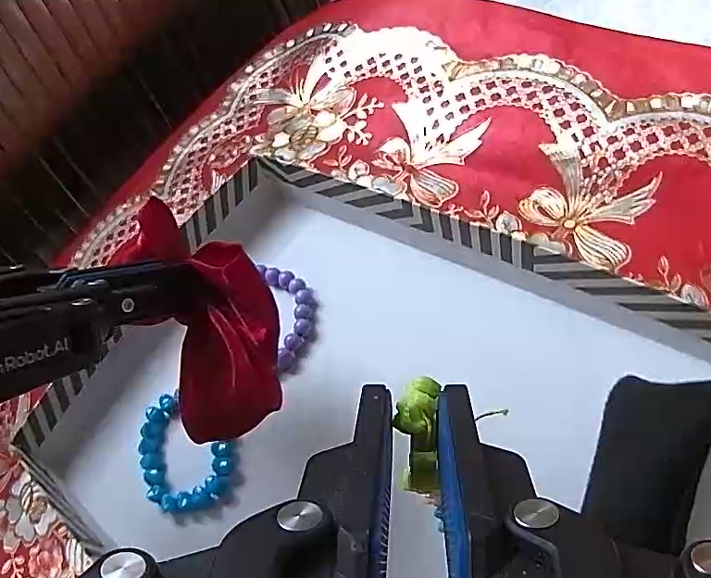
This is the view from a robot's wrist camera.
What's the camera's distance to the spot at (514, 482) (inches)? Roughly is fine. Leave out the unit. 3
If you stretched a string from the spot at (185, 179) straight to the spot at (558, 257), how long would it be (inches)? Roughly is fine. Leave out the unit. 11
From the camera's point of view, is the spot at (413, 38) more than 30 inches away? No.
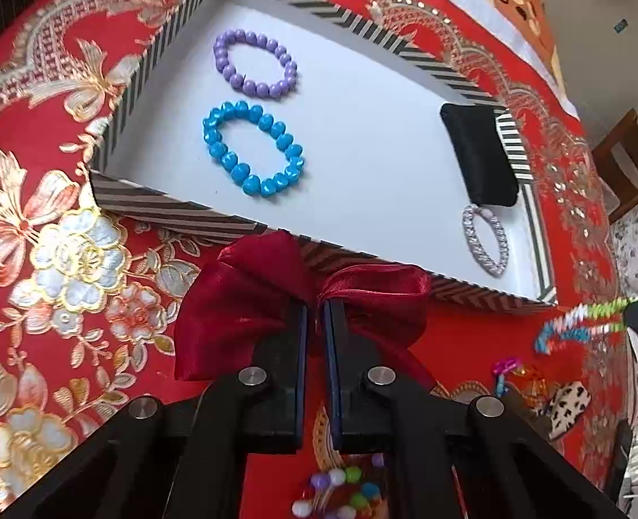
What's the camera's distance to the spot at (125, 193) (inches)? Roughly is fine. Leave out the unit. 5
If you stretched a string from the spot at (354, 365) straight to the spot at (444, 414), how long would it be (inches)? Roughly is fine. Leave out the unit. 1
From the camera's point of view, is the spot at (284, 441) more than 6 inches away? No.
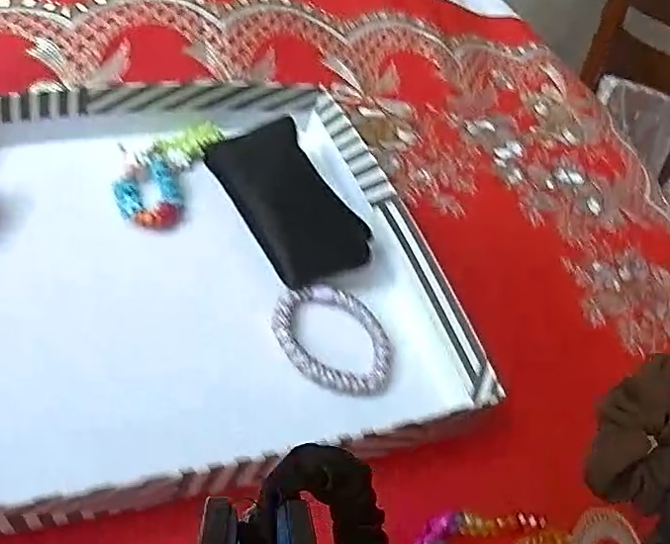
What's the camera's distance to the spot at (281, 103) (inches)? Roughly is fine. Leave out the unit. 15
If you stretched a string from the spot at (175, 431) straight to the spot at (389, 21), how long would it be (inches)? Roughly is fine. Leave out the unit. 16
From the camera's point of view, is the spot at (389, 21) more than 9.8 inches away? Yes.
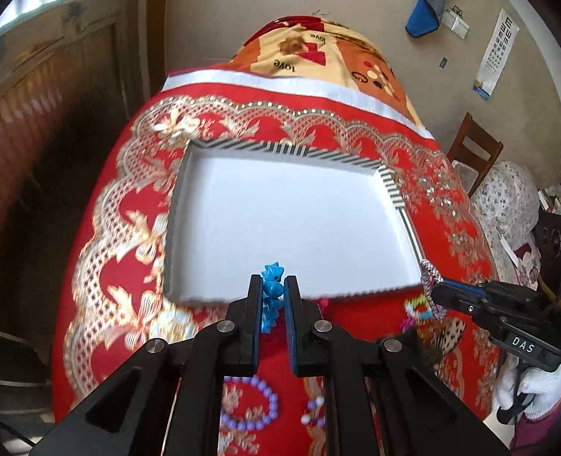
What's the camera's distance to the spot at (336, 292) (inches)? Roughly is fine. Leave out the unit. 10
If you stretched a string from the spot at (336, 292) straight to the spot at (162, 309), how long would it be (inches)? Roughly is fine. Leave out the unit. 8
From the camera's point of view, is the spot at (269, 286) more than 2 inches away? Yes.
